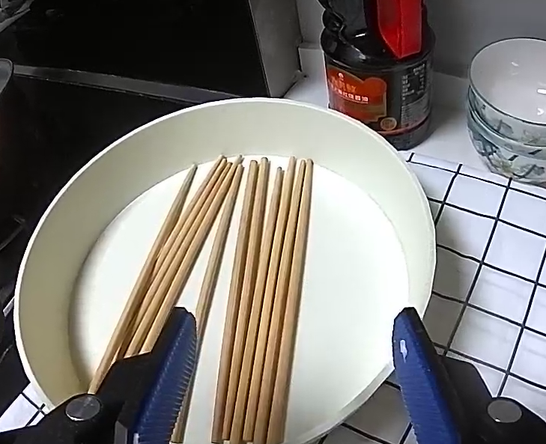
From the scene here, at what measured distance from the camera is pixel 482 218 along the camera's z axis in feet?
1.130

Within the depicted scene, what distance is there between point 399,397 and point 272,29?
367mm

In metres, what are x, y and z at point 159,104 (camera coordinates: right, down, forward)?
(-0.144, -0.147, 0.555)

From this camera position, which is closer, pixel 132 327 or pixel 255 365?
pixel 255 365

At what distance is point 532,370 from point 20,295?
0.362 m

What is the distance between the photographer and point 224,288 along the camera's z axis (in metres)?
0.335

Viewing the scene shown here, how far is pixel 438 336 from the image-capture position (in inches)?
11.90

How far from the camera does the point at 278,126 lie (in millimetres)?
384

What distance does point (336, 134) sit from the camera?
35.6 cm

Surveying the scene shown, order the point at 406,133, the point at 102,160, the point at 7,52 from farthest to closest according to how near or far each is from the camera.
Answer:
the point at 7,52 → the point at 406,133 → the point at 102,160

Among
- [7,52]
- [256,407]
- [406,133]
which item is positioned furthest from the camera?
[7,52]

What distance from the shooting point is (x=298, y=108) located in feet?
1.190

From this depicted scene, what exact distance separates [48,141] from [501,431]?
46.3cm

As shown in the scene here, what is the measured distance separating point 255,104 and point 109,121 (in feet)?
0.881

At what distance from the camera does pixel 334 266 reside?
0.330 m

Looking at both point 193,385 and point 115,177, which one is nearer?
point 193,385

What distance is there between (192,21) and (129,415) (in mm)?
453

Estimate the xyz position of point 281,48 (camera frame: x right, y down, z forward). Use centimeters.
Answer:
(0.8, -18.8, 47.7)

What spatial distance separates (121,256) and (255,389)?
0.547ft

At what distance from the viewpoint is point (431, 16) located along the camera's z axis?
1.309 feet

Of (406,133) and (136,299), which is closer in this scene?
(136,299)

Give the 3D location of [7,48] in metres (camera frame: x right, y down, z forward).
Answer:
(-0.600, -0.384, 0.858)

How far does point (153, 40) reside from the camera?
1.673 feet
